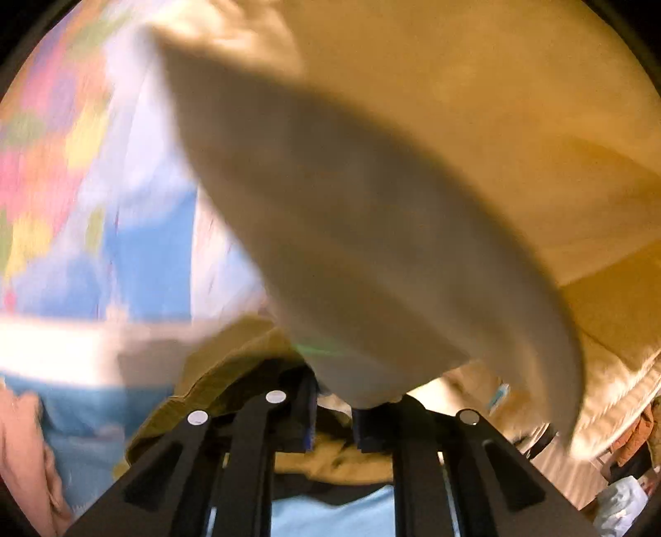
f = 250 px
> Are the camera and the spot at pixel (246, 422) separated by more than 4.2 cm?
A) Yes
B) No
A)
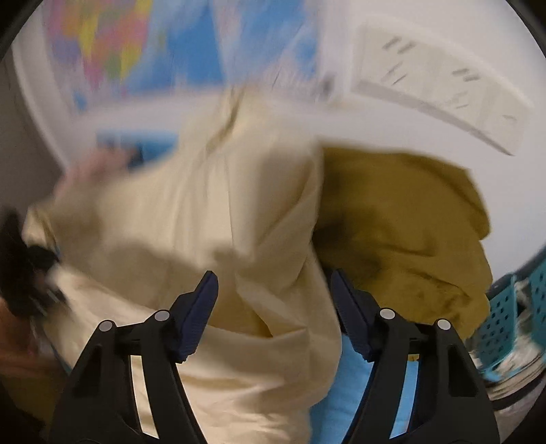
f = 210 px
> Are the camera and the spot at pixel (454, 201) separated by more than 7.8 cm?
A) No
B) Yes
B)
